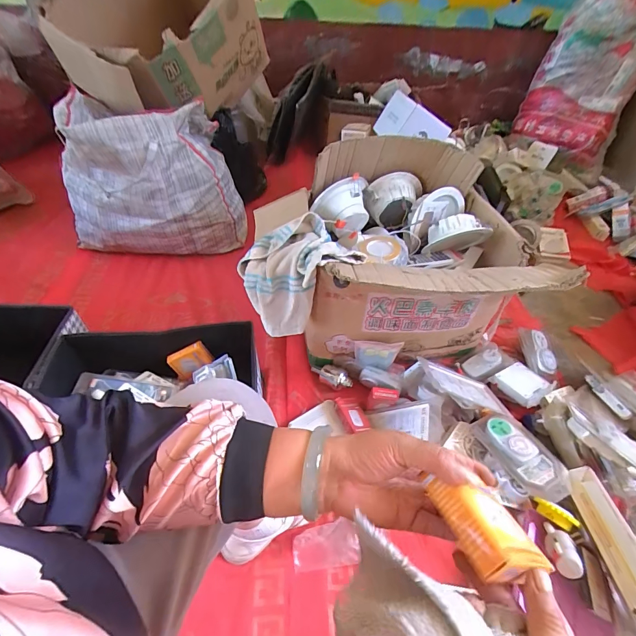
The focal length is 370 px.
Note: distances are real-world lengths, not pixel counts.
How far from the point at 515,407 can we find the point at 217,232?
103.4 cm

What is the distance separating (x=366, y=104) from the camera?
4.860ft

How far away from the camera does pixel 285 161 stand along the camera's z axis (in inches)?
70.49

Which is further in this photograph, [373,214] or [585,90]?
[585,90]

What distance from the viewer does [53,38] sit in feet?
4.012

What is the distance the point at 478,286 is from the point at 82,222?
49.89 inches

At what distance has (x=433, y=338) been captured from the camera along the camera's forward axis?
885mm

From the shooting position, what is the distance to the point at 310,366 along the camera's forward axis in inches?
37.76

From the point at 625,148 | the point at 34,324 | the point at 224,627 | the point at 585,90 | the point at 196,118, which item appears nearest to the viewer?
the point at 224,627

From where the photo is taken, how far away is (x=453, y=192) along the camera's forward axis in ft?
2.971

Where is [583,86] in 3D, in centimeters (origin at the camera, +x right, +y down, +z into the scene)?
(110.2, -96.0, 151.6)

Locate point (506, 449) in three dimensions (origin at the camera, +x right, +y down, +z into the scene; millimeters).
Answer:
(389, 271, 755)

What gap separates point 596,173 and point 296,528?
78.39 inches

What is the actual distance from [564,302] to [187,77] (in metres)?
1.468

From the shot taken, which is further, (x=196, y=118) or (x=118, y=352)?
(x=196, y=118)

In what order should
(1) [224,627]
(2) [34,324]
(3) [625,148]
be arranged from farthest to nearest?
(3) [625,148], (2) [34,324], (1) [224,627]

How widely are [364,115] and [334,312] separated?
1095 mm

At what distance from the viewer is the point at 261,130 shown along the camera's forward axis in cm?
168.9

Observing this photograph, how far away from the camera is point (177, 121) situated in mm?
1009

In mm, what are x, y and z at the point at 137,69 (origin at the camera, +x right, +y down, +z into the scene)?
(-605, -833, 1223)

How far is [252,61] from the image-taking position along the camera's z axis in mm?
1317

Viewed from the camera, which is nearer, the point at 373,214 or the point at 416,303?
the point at 416,303

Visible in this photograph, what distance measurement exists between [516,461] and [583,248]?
1041 mm
